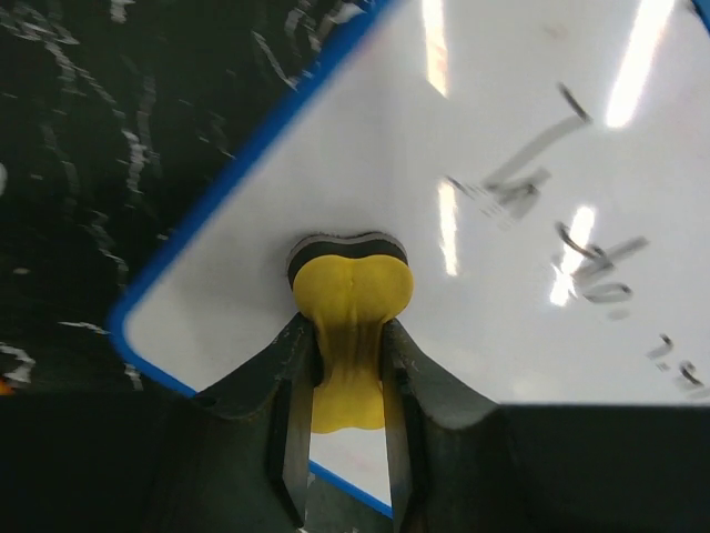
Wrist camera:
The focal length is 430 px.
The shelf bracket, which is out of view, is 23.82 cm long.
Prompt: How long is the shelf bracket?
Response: 23.82 cm

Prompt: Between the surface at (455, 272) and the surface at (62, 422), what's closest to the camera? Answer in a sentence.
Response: Comparing the surface at (455, 272) and the surface at (62, 422), the smaller distance from the camera belongs to the surface at (62, 422).

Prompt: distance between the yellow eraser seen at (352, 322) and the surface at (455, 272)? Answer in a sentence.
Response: The direct distance between the yellow eraser seen at (352, 322) and the surface at (455, 272) works out to 4.3 centimetres.

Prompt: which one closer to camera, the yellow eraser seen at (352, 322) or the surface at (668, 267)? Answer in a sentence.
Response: Looking at the yellow eraser seen at (352, 322) and the surface at (668, 267), the camera sits closer to the yellow eraser seen at (352, 322).

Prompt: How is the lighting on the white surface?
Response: Bright, with glare streaks from overhead lights.

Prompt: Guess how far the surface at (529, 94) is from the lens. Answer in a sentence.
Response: The camera sees the surface at (529, 94) at a depth of 12.6 centimetres.

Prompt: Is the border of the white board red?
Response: No, the border of the white board is blue.

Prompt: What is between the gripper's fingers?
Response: It is a yellow whiteboard eraser with a dark pad.

